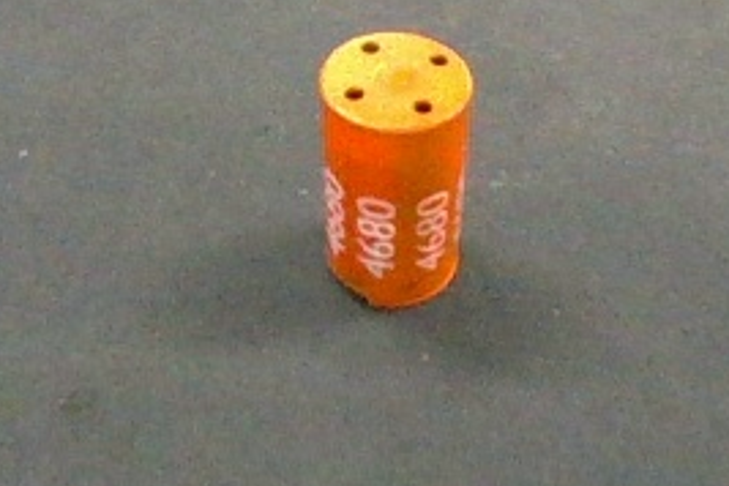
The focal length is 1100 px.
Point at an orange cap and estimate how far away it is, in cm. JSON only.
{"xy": [394, 167], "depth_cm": 31.3}
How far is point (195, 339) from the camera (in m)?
0.344
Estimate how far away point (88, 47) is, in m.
0.445
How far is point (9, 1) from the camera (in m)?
0.465
